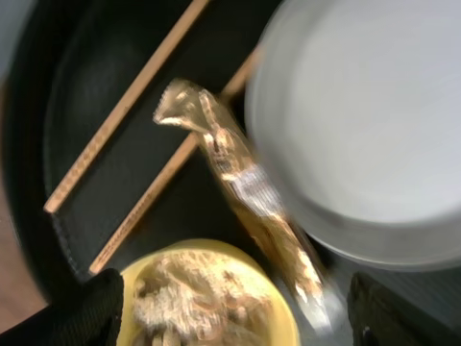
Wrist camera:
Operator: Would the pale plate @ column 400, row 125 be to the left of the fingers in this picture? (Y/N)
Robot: N
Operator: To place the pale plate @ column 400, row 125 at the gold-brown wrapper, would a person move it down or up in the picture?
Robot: down
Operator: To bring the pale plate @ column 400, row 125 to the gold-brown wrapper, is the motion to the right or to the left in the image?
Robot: left
